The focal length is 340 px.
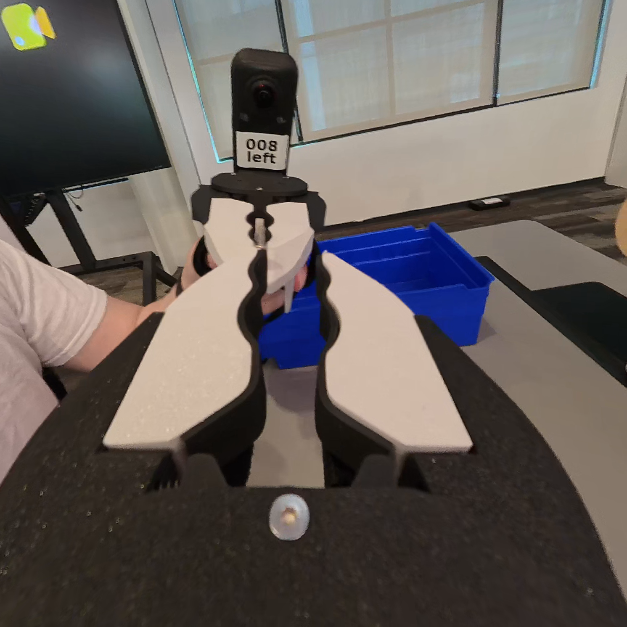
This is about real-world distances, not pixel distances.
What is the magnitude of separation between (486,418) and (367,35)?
304.9 cm

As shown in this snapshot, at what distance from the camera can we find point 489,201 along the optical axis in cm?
280.1

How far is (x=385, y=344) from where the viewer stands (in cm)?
8.6

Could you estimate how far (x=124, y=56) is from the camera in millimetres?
1223

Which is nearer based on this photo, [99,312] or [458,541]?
[458,541]

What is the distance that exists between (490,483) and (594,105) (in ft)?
12.11

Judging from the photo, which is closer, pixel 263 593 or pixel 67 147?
pixel 263 593

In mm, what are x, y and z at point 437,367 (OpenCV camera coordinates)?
(28, 12, 81)

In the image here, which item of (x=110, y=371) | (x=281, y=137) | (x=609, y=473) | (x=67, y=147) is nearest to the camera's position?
(x=110, y=371)

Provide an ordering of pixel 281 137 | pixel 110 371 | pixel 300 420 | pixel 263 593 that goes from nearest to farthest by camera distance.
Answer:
1. pixel 263 593
2. pixel 110 371
3. pixel 281 137
4. pixel 300 420

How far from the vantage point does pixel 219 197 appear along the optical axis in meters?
0.22

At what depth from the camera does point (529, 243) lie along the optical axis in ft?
2.19

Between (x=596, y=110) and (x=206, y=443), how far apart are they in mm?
3736

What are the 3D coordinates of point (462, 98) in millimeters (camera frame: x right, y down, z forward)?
(1156, -1689, 2577)

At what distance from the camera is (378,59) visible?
7.845ft

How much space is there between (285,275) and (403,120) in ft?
9.83

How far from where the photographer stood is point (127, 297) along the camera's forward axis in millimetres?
2509

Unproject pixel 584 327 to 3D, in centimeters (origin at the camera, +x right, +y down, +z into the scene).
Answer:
(34.4, 1.4, 46.2)

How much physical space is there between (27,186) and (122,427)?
1.98 m

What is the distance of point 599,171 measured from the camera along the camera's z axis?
113.41 inches

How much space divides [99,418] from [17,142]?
1.94 m

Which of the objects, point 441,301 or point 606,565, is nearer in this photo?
point 606,565

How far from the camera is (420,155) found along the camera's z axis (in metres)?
2.71
